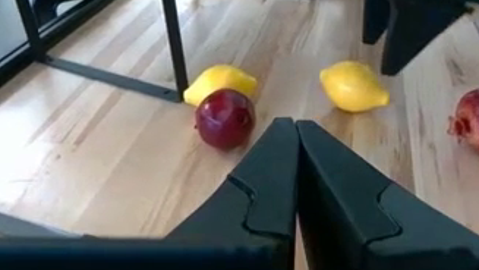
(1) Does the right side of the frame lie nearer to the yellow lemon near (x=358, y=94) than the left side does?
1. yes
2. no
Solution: 1
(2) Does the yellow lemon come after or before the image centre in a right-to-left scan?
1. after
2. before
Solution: 2
